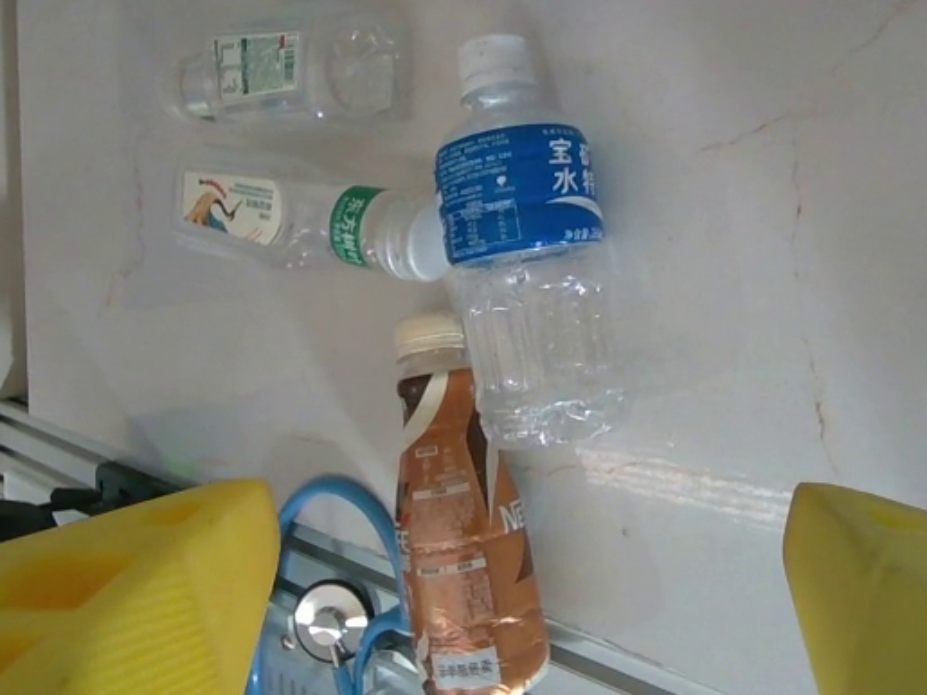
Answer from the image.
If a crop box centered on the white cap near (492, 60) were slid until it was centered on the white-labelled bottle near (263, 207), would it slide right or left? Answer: left
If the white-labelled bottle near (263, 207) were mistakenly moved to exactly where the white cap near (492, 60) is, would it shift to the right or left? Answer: right
